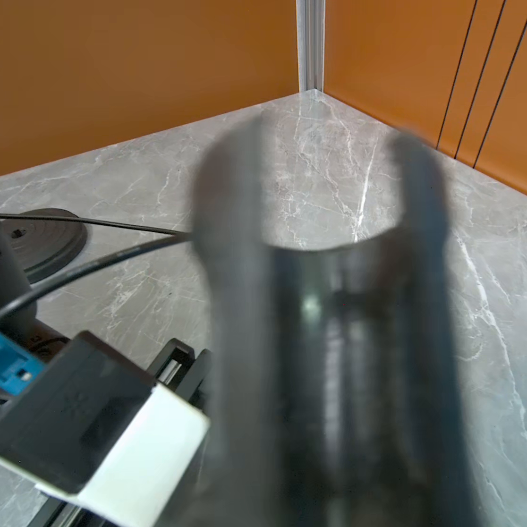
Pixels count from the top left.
TCP lateral offset to the black disc at (x=48, y=242): left by 28 cm
the black disc at (x=48, y=242) forward offset from fingertips along the approach axis: 26 cm
